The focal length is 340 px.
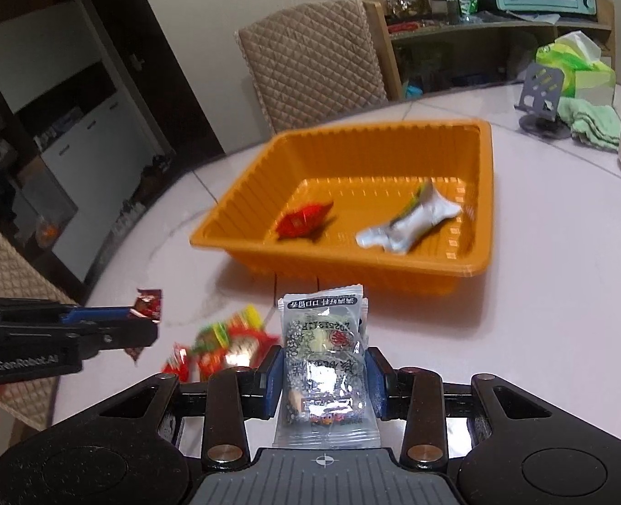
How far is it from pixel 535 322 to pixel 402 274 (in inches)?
4.65

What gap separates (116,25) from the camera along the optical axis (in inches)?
86.49

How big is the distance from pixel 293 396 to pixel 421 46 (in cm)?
142.2

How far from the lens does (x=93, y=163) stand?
2155mm

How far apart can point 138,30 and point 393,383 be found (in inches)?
131.91

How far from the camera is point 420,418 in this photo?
0.218ft

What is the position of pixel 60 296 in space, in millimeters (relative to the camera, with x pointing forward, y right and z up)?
(856, -787, -125)

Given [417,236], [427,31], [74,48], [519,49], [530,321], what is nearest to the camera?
[530,321]

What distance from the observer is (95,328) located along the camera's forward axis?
0.161 metres

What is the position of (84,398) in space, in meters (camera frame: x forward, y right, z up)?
(0.324, -0.282, -0.173)

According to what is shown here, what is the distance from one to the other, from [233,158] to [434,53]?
1056mm

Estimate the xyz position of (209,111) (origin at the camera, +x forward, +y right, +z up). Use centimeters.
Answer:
(137.7, -45.1, 62.8)

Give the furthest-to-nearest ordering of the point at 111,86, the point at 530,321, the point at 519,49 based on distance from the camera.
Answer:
the point at 111,86 → the point at 519,49 → the point at 530,321

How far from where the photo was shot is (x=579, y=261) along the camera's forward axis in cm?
24.1

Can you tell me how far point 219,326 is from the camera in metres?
0.317

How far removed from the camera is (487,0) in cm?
81.5

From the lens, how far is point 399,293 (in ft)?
0.954

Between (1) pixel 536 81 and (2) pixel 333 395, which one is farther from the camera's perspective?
(1) pixel 536 81

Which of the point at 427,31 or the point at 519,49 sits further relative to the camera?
the point at 519,49

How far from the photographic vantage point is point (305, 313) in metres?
0.151

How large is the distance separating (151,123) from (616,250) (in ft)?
11.245

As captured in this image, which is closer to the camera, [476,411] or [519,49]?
[476,411]

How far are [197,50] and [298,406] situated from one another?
145.3 centimetres
